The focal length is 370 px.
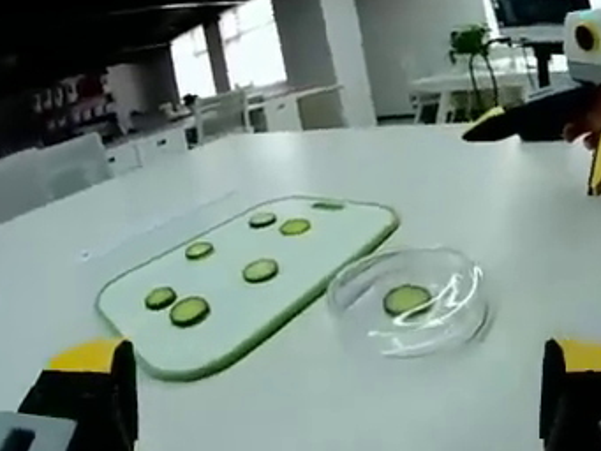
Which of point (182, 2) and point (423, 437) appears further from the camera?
point (182, 2)

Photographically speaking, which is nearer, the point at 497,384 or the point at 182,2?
the point at 497,384

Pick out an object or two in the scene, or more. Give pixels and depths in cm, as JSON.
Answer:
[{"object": "green-edged cutting board", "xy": [247, 279], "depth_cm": 31.5}]

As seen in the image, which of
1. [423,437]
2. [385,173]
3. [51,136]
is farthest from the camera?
[51,136]

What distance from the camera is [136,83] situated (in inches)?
217.02

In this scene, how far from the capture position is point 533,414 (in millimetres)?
137

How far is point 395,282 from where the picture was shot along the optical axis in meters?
0.276

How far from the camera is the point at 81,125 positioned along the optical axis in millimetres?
4929

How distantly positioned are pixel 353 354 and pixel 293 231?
193 mm

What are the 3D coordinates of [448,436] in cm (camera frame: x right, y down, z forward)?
(6.5, 10.3, 14.6)

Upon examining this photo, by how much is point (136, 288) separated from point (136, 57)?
6.385 meters

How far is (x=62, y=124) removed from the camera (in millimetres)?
4684

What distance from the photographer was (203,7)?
5.204 metres

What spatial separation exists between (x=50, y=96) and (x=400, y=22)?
5.301 meters

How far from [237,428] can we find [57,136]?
19.443ft

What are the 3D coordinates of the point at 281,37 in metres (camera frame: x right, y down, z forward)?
(-0.302, -2.499, 4.562)

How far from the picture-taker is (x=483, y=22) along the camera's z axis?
366.8 centimetres

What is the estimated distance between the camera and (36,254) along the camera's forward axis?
505 mm
